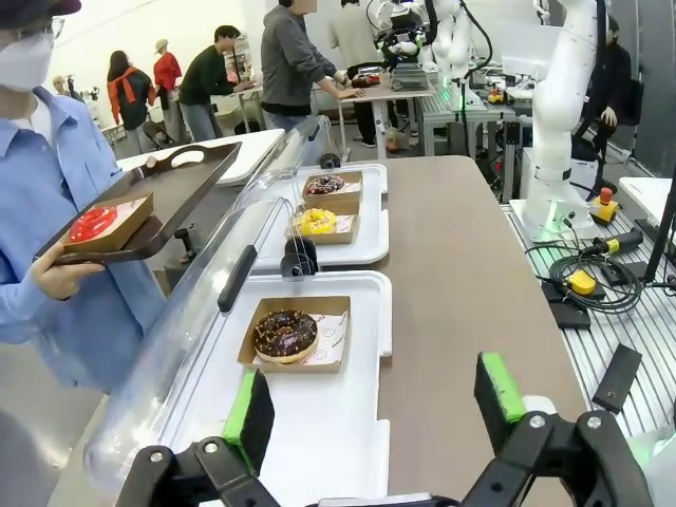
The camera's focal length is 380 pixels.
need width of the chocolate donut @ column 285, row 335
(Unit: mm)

90 mm

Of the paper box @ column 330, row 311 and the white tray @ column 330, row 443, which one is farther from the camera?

The paper box

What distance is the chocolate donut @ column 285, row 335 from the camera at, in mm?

519 mm

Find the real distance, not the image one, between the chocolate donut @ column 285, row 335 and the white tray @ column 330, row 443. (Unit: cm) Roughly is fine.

17 cm

